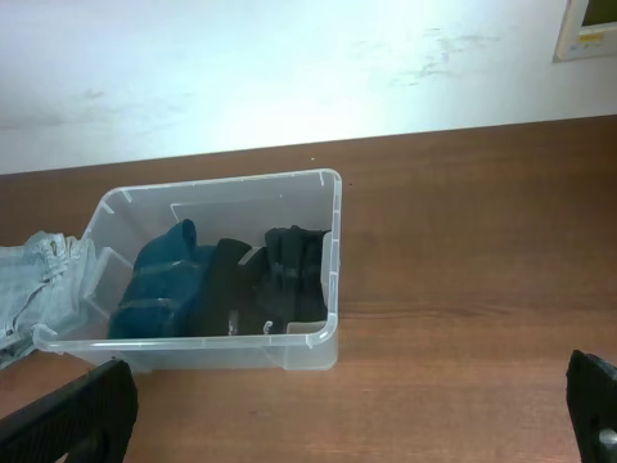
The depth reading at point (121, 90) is 83.1 cm.
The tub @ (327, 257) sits 55.6 cm from the camera.
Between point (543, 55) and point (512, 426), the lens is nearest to point (512, 426).
